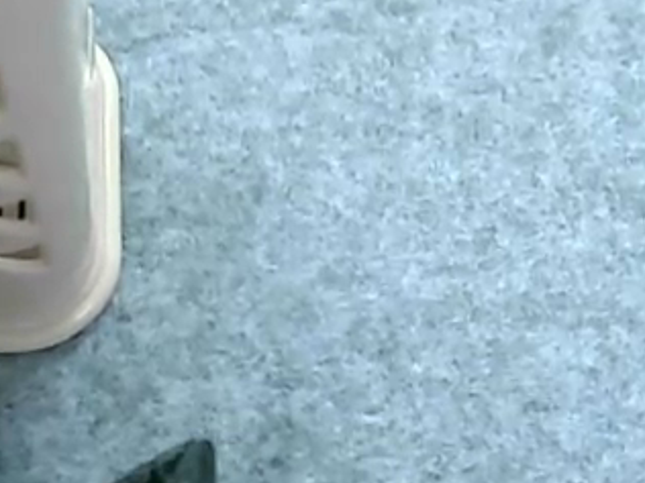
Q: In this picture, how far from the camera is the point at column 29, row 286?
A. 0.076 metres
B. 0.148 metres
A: B
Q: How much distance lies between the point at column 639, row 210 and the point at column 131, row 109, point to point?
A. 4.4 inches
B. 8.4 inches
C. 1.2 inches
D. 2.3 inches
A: A
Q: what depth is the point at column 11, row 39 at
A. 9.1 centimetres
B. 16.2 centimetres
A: A
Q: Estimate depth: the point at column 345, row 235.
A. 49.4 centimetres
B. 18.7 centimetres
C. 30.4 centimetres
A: B
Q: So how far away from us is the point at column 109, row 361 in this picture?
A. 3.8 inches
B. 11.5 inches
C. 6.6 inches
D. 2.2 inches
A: C
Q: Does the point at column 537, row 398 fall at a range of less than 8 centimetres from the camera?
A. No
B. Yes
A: A
